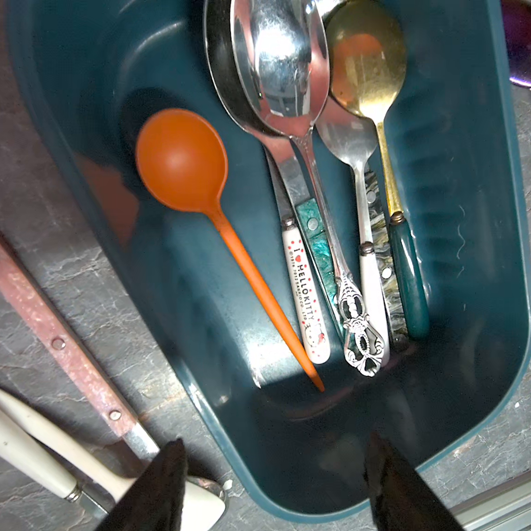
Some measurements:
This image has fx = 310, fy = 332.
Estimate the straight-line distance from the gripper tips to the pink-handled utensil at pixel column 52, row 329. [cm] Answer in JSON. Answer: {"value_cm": 12.7}
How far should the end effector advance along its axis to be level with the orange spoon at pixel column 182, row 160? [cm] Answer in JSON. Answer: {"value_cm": 9.2}
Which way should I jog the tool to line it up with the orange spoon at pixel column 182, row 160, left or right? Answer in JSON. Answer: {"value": "left"}
